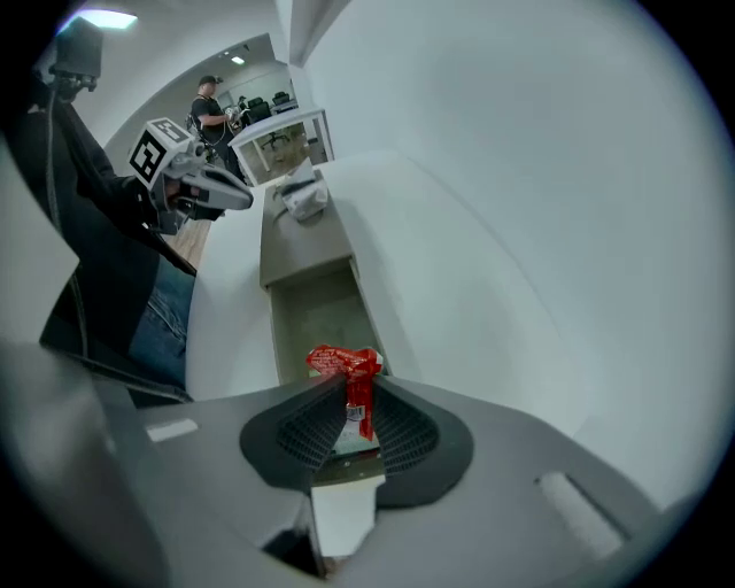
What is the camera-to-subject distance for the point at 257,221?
0.35 meters

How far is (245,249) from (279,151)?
3.55 m

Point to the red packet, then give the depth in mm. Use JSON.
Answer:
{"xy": [342, 363], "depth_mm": 115}

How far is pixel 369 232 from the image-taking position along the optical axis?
0.983 feet

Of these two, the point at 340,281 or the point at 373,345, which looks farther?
the point at 340,281

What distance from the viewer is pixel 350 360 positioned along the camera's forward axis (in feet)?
0.37

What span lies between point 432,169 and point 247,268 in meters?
0.47

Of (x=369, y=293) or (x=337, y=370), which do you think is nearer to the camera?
(x=337, y=370)

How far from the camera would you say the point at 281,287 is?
21.7cm

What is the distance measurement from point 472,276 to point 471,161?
0.726ft

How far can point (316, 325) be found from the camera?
22.3 cm

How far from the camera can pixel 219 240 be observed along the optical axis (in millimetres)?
338

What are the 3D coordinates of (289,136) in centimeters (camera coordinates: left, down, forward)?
(156.5, -323.9, 273.8)

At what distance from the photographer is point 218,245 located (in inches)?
13.00

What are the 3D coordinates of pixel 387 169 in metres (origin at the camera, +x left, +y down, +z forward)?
(-0.060, -0.323, 0.404)

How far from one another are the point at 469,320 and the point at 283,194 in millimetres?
351

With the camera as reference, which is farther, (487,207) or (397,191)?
(397,191)

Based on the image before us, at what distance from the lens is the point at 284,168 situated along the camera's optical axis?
81.76 inches
